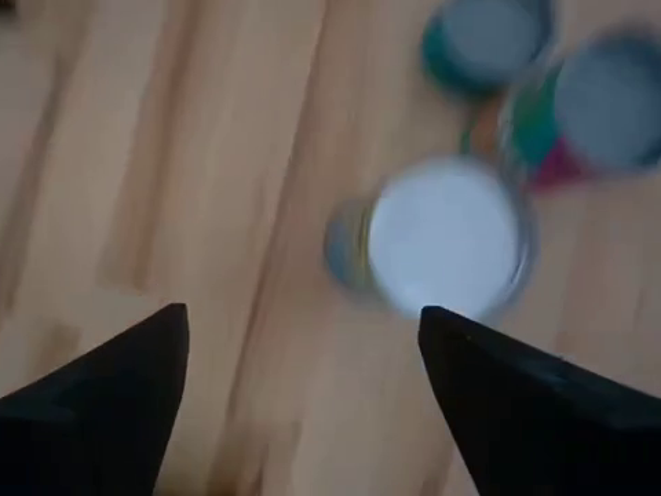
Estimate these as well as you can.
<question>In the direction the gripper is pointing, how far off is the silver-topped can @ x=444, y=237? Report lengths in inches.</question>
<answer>Approximately 2.8 inches</answer>
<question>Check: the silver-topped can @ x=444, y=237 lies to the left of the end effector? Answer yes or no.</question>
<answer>No</answer>
